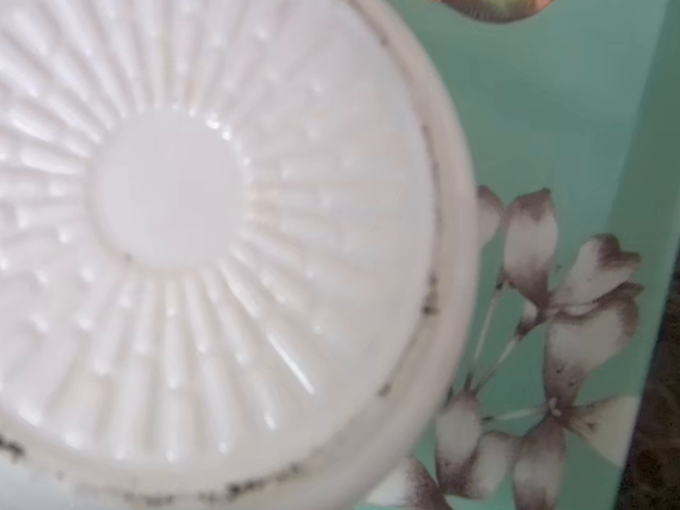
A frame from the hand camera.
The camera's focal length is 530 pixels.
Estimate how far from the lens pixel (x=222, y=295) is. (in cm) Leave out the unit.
6.9
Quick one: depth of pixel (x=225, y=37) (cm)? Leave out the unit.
7.3
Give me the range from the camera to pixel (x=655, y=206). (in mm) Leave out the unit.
200
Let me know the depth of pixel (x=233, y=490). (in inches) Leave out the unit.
2.4
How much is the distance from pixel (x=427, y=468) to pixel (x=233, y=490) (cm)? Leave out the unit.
13.3
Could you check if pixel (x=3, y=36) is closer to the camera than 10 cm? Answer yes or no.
Yes.
